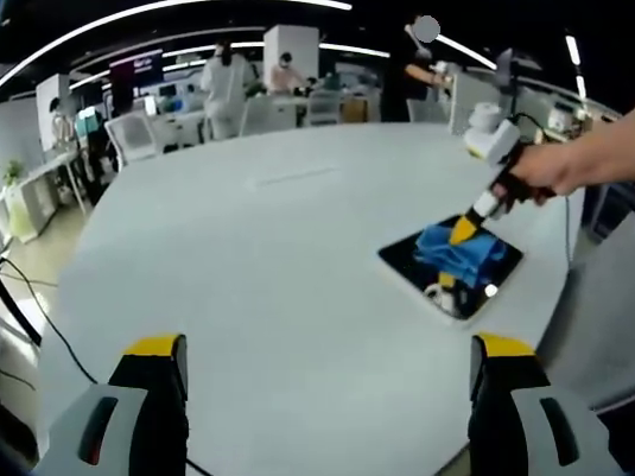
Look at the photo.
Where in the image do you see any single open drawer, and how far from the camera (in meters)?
No single open drawer in view, so I can't say.
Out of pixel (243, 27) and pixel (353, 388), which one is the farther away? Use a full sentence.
Measured from the camera, the farther of pixel (243, 27) and pixel (353, 388) is pixel (243, 27).
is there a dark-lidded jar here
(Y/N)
N
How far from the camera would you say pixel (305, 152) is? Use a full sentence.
Relative to the camera, pixel (305, 152) sits at a depth of 0.792 m.
